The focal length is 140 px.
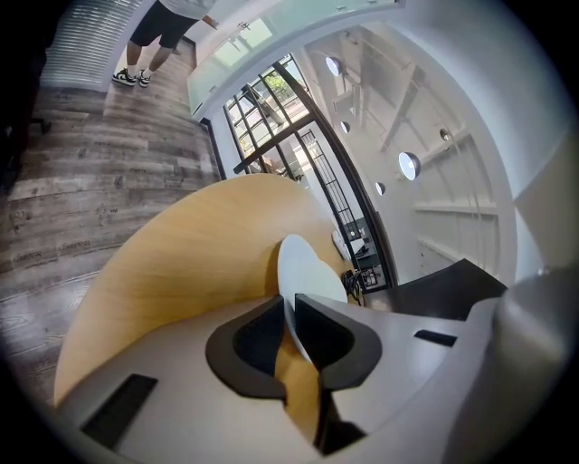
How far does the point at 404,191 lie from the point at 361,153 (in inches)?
81.55

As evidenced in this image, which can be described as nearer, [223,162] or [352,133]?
[223,162]

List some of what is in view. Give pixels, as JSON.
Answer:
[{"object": "plate", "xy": [308, 267]}]

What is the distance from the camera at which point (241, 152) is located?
1138mm

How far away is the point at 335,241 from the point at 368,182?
5.383m

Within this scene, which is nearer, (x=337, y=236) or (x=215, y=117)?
(x=337, y=236)

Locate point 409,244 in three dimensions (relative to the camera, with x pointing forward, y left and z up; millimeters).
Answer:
(3916, -4362, -561)

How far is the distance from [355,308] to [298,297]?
0.134ft

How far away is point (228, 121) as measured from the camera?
1.169 metres

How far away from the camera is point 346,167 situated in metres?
0.787

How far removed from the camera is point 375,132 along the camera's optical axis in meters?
3.628

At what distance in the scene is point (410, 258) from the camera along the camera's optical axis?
394.2 cm

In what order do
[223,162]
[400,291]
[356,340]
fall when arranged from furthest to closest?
[223,162]
[400,291]
[356,340]

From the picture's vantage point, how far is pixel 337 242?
1.377 ft

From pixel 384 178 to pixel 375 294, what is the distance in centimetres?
515.0

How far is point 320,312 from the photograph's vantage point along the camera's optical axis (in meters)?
0.075

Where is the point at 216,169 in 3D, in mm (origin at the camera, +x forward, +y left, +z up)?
(1094, 627, 524)

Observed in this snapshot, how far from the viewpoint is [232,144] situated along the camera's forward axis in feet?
3.761
